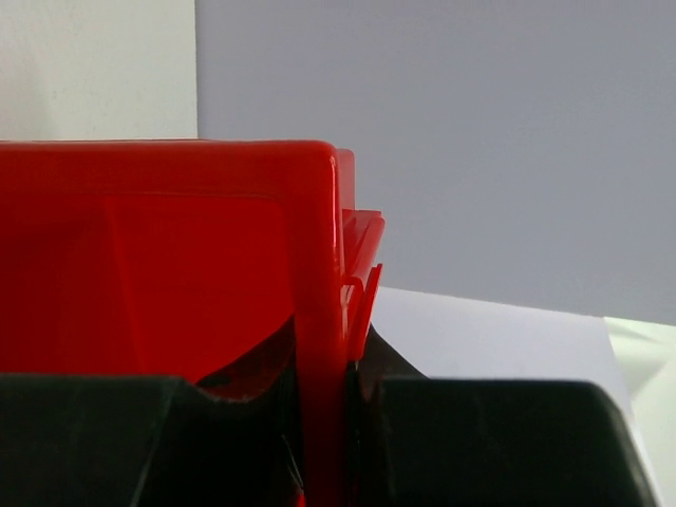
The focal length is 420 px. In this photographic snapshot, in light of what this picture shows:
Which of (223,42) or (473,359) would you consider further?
(473,359)

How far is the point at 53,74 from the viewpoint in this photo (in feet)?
0.575

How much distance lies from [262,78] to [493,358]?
62.1 centimetres

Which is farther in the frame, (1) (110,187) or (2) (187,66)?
(2) (187,66)

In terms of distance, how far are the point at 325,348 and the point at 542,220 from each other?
0.602 meters

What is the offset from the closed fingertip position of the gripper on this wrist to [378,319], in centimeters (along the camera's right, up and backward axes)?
(6.4, -10.7, -61.9)

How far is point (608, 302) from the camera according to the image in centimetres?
60.1

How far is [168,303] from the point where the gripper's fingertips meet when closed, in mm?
86

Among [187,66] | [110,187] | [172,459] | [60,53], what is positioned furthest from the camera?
[187,66]

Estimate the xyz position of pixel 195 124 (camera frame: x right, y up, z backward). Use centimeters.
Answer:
(-18.1, 15.3, -49.6)

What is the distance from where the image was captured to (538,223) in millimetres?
612

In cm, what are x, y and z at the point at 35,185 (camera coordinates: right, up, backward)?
(-6.0, 1.3, -7.9)

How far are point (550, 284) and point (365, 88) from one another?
0.410 meters

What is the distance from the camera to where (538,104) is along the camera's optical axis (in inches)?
19.21

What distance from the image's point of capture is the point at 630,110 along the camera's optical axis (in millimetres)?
470

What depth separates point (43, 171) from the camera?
0.078 meters

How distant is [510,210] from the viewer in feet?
1.985

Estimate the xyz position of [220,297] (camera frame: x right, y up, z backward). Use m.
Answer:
(-0.057, -0.021, -0.186)

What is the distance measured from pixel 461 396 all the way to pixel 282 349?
2.54 inches

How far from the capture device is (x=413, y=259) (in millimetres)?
716

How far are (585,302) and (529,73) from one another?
0.350m

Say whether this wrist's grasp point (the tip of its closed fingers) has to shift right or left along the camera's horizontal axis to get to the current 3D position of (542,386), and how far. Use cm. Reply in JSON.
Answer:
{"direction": "right", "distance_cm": 2.2}

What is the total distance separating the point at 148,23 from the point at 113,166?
0.262 meters

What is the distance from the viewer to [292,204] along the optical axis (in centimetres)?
7.5

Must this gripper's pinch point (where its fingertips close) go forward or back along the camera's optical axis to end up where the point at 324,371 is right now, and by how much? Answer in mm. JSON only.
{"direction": "back", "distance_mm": 67}

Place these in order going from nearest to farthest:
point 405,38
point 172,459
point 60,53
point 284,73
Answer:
point 172,459 < point 60,53 < point 405,38 < point 284,73

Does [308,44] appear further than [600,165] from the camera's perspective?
No
